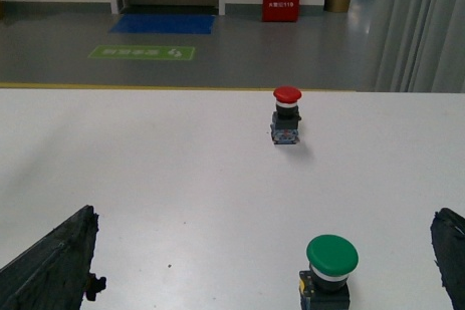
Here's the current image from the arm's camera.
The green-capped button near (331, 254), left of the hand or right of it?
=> right
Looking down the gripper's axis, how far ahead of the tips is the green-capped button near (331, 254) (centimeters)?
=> 13.0
